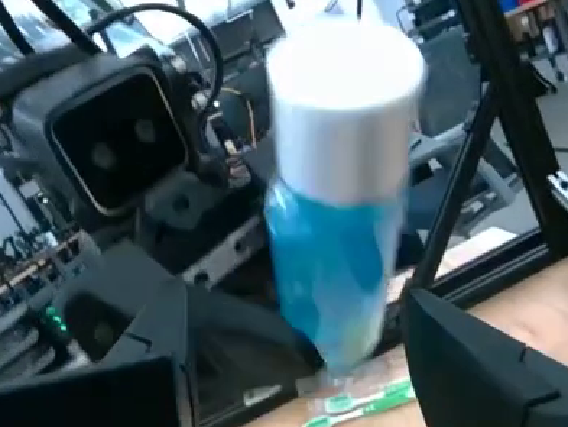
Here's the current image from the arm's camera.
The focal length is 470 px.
**Question:** how much further is point (236, 301) than point (324, 183) from the cam
[1] 4.2 cm [2] 7.5 cm
**Answer:** 1

**Question:** How much deeper does point (464, 267) sit in the image than the bottle seen at (336, 203)?
[1] 77.0 cm [2] 54.5 cm
**Answer:** 2

**Question:** How far off is point (373, 162) from whoever took this picture?
[1] 4.1 cm [2] 14.8 cm [3] 7.8 cm
**Answer:** 3

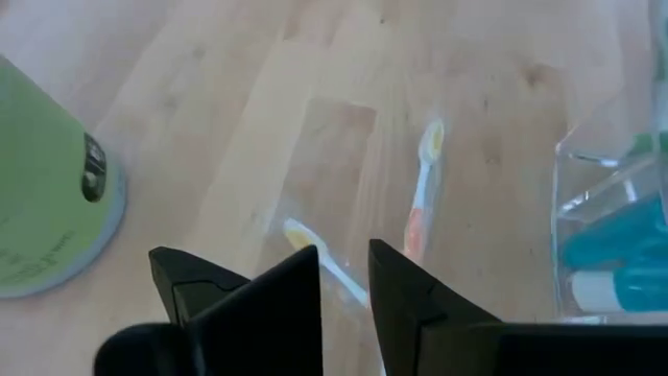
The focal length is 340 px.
**Question:** how much further is the orange toothbrush seen at (420, 197) than point (624, 237) from the cam
[1] 5.2 cm [2] 10.5 cm
**Answer:** 1

**Question:** How much deeper does the green cylindrical container seen at (42, 198) sit in the image than point (140, 356)?
[1] 10.9 cm [2] 23.3 cm [3] 5.1 cm [4] 49.8 cm
**Answer:** 1

**Question:** How far off is point (468, 63) from whoever took this picture?
[1] 59.0 cm [2] 87.7 cm [3] 26.7 cm [4] 39.7 cm
**Answer:** 3

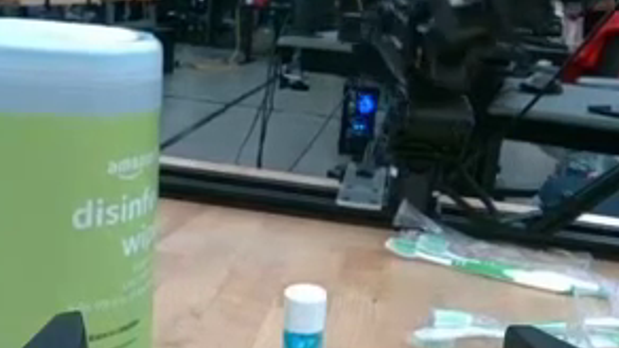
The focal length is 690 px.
**Question:** how much further is point (590, 151) than point (223, 234) from the cam
[1] 60.5 cm [2] 97.6 cm [3] 23.3 cm [4] 37.5 cm
**Answer:** 1

**Question:** How much deeper does point (567, 100) sit in the image than point (47, 124)?
[1] 117.6 cm [2] 278.4 cm [3] 428.2 cm [4] 181.0 cm
**Answer:** 1

**Question:** How far off is the green wipes canister seen at (45, 223) from whoever took this picture?
[1] 15.4 cm [2] 29.2 cm [3] 105.6 cm [4] 55.5 cm
**Answer:** 2

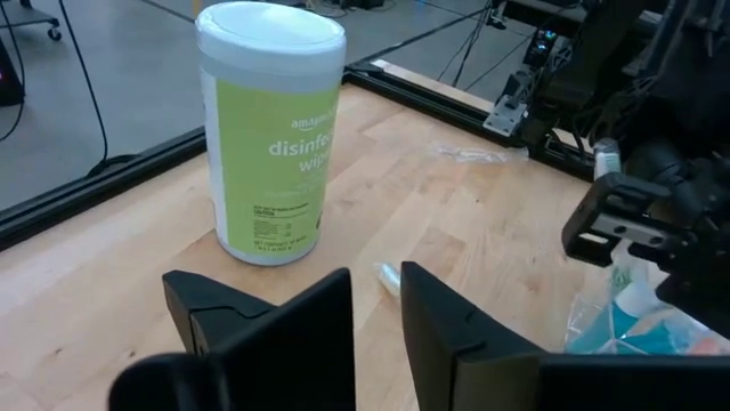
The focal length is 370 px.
**Question:** how much further is point (475, 270) than the green wipes canister seen at (270, 130) from the cam
[1] 50.1 cm [2] 28.0 cm [3] 89.5 cm [4] 15.7 cm
**Answer:** 4

**Question:** How far off is point (237, 113) from whoever took this picture?
[1] 26.1 cm [2] 59.9 cm [3] 39.5 cm
**Answer:** 1

